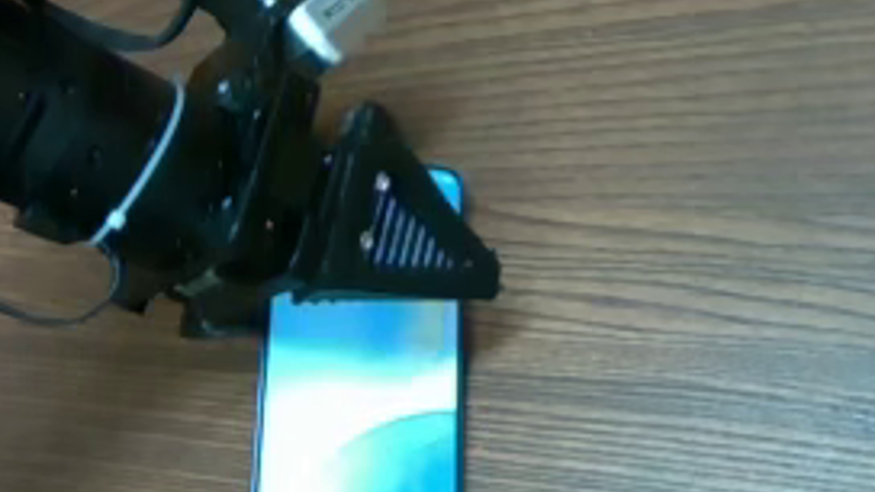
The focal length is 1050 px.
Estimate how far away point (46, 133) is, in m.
0.287
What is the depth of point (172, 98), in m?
0.319
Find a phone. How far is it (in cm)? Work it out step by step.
Position in the image: (358, 406)
Opposite edges: (257, 428), (460, 433)
Size in pixels = √((460 − 257)² + (433 − 428)²) = 203 px
Real size ≈ 7.6 cm
Distance from the camera = focal length × real size ÷ size in pixels = 1050 × 7.6 ÷ 203 = 39.3 cm
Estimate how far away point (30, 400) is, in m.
0.444
